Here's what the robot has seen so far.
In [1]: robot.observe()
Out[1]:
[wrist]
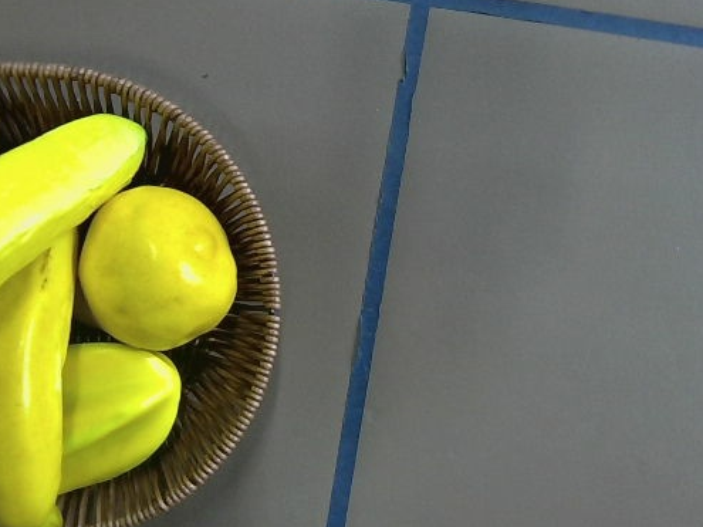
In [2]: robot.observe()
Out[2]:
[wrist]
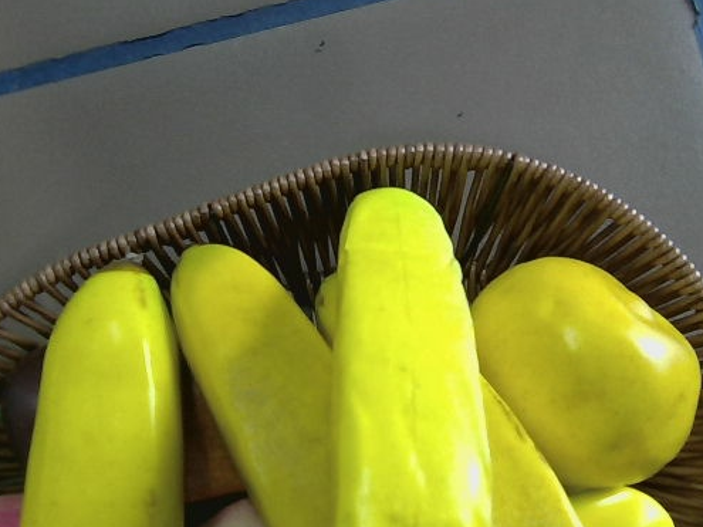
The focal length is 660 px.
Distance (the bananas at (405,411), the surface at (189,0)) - 0.222 m.
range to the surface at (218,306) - 0.186 m.
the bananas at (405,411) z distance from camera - 0.125 m.
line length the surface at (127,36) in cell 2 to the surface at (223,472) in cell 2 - 0.186 m.
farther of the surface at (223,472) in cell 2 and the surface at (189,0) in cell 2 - The surface at (189,0) in cell 2.
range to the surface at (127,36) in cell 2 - 0.277 m.
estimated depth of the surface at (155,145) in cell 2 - 0.273 m.
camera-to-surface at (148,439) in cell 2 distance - 0.170 m.
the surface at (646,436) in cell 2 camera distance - 0.196 m.
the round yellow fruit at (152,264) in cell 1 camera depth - 0.282 m.
